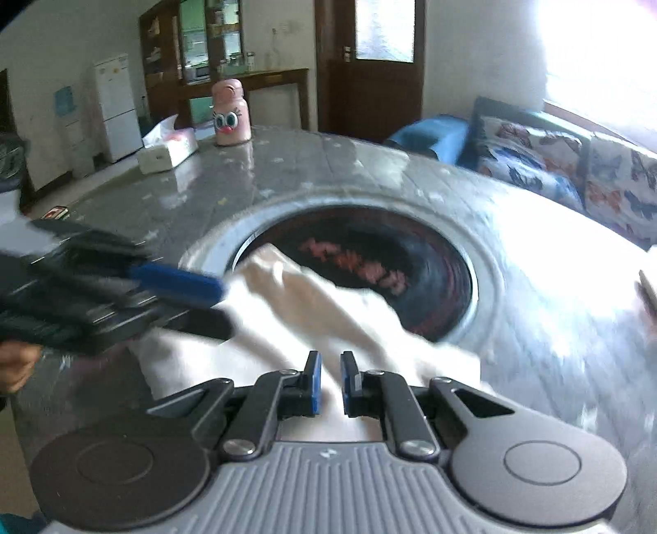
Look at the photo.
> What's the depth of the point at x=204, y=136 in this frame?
49.6 cm
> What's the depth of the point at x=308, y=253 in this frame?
25.0 cm
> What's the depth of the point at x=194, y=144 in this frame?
43.7 cm
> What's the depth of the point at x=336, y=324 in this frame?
15.8 cm
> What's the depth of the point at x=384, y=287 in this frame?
22.1 cm
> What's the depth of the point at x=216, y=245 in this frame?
26.2 cm
